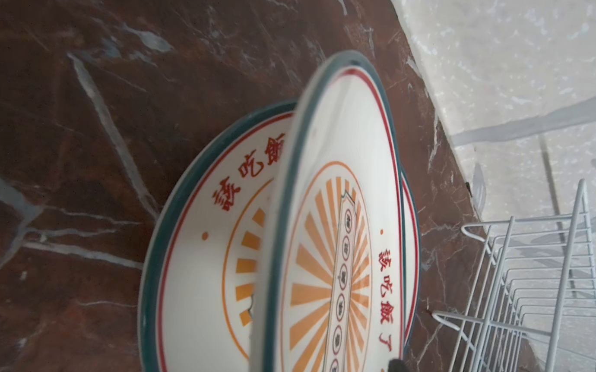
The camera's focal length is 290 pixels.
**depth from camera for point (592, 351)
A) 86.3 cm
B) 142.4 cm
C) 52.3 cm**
C)

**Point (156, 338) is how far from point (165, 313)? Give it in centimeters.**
0.9 cm.

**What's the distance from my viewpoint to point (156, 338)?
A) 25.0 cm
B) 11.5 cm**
B)

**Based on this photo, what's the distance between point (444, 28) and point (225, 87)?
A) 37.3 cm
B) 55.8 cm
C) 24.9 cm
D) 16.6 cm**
C)

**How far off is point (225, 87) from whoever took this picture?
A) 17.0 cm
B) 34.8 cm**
A)

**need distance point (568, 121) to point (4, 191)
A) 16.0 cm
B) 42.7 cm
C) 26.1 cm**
B)

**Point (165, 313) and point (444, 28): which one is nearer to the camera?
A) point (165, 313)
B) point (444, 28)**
A)

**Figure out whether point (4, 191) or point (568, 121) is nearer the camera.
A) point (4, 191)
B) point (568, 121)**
A)

